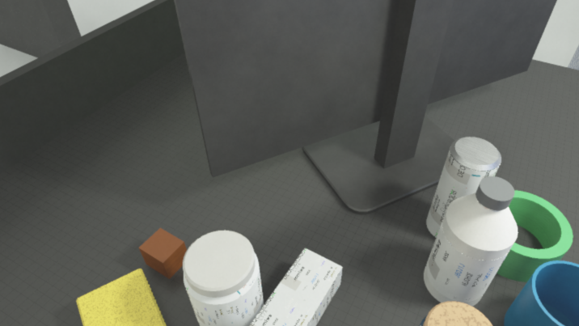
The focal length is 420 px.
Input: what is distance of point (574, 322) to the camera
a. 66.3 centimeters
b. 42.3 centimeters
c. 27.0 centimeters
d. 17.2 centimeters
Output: b
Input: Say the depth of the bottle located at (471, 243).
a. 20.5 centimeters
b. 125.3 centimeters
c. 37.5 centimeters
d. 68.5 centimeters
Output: c
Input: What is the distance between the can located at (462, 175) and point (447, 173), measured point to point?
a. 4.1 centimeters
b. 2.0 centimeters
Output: b
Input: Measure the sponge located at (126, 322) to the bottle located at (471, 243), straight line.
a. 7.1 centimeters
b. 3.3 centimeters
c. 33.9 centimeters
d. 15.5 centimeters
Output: c
